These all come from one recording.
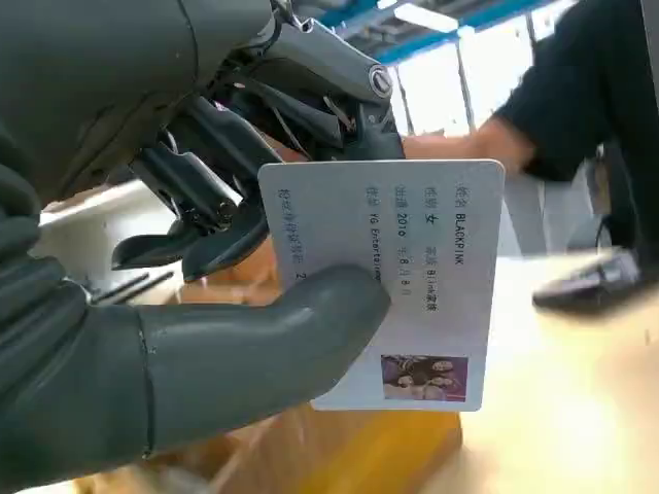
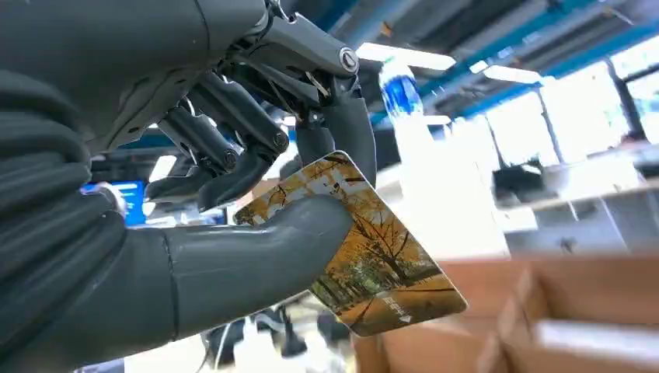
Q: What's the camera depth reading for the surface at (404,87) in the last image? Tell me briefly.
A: The surface at (404,87) in the last image sits about 59.0 cm away.
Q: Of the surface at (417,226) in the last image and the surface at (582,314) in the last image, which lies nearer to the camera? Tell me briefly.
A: The surface at (582,314) in the last image is closer.
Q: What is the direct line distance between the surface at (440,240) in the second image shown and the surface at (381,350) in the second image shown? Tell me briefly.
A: Around 29.9 cm.
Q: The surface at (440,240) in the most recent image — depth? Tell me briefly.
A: It's 51.7 cm away.
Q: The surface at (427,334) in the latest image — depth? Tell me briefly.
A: 20.4 cm or so.
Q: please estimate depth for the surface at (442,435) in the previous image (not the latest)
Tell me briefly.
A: It's 26.0 cm away.
